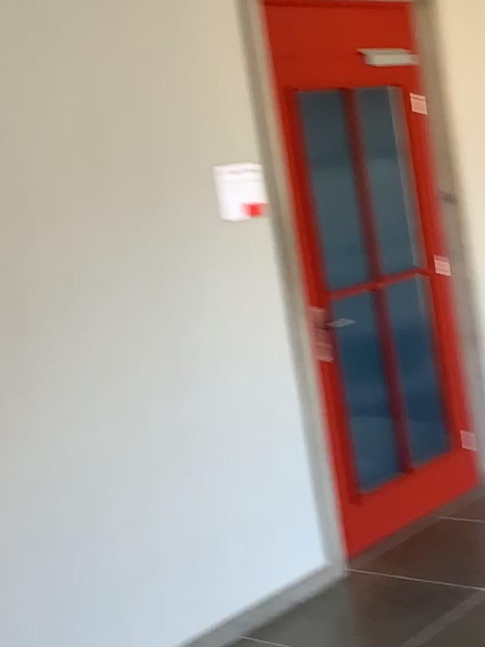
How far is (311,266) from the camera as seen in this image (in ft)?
15.1

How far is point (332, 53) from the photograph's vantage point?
4.80 meters

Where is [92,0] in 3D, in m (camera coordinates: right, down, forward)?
(-0.51, -1.09, 3.84)

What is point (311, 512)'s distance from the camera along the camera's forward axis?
4580mm

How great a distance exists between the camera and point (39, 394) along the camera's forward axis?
365cm

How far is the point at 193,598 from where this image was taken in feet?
13.4

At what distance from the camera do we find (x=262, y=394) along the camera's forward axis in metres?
4.39

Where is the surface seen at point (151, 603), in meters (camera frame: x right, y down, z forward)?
(-0.31, 0.95, 3.94)

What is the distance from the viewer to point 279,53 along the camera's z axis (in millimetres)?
4538

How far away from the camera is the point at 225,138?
4311 mm

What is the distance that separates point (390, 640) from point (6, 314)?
5.58 ft

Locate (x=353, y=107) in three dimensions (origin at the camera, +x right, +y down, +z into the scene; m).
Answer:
(0.48, -0.94, 4.90)

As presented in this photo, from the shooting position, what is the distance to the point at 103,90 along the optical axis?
12.7ft
